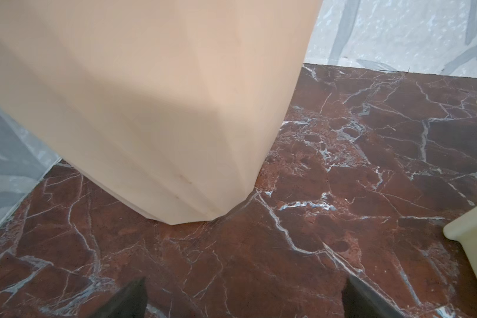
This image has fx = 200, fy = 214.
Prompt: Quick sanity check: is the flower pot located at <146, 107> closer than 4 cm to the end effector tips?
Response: No.

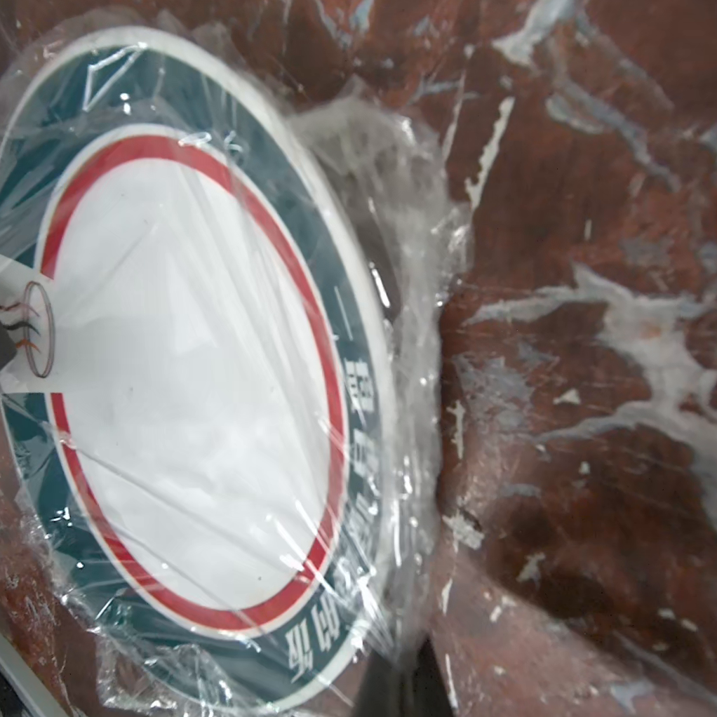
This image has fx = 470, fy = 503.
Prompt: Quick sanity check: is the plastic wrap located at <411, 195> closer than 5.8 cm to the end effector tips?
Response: No.

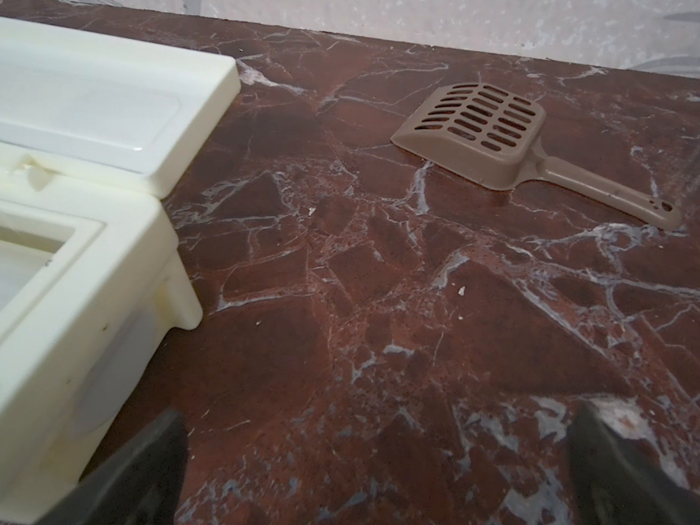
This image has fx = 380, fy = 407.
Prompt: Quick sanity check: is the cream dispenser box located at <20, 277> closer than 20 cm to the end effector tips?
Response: Yes.

